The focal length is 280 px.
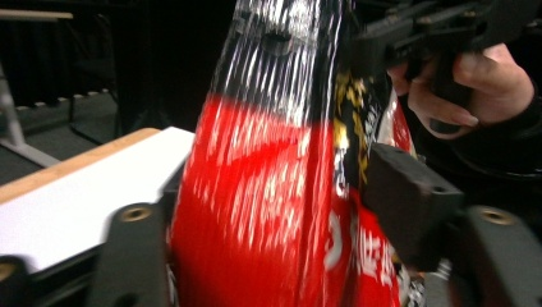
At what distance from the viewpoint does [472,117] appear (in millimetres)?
207

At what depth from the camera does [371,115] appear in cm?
15.2

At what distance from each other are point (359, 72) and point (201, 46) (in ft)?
4.177

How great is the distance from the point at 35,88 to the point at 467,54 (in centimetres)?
243.6

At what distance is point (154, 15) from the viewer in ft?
4.019

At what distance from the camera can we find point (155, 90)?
1390 mm

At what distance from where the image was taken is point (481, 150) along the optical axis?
242mm

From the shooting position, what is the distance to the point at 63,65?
77.66 inches

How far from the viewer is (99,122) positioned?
1.852m

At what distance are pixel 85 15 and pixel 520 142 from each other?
1.453 m

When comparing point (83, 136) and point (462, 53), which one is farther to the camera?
point (83, 136)

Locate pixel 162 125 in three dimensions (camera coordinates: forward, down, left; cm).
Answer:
(149.1, -15.0, 58.2)

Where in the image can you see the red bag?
(269,192)

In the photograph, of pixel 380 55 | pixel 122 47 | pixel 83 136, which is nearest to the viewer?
pixel 380 55

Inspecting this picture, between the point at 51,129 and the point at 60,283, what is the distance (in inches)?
82.03

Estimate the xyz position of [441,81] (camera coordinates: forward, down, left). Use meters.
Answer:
(0.208, -0.055, -0.129)

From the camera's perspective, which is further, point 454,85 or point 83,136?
point 83,136

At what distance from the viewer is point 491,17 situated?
15.4 cm
